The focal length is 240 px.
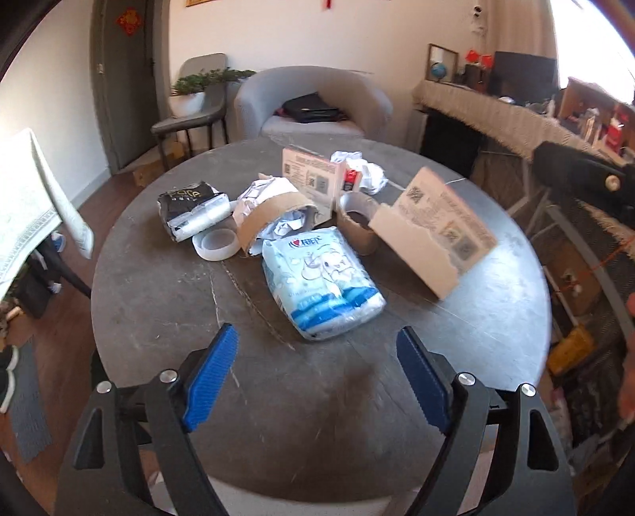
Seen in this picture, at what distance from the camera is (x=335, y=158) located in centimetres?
24.2

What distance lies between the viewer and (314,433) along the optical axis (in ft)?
0.303

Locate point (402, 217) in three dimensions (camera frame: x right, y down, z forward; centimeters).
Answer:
(5.5, -2.9, 14.6)

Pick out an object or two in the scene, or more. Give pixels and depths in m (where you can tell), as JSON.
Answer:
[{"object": "clear tape ring", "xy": [216, 245]}, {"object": "torn cardboard box", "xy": [434, 230]}, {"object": "upright torn carton", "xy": [312, 176], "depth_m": 0.205}, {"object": "black-and-white wrapper", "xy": [190, 210], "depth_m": 0.160}, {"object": "brown tape roll", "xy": [357, 222]}, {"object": "round grey table", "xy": [158, 301], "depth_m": 0.138}]

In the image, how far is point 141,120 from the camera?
1.726 meters

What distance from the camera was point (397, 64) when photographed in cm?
113.9

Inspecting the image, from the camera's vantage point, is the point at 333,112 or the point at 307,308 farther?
the point at 333,112

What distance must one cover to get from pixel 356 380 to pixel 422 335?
0.049 m

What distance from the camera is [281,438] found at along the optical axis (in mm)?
90

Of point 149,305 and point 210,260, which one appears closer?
point 149,305

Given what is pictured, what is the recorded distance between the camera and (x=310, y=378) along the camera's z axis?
4.43 inches

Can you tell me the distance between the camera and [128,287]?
143mm

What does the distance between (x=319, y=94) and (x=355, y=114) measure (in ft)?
1.168

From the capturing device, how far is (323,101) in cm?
121.8

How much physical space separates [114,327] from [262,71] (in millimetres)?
1490

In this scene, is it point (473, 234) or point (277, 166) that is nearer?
point (473, 234)

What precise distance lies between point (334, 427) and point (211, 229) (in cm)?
16.5

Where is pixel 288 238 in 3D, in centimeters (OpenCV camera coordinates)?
(-1.7, -1.5, 15.2)
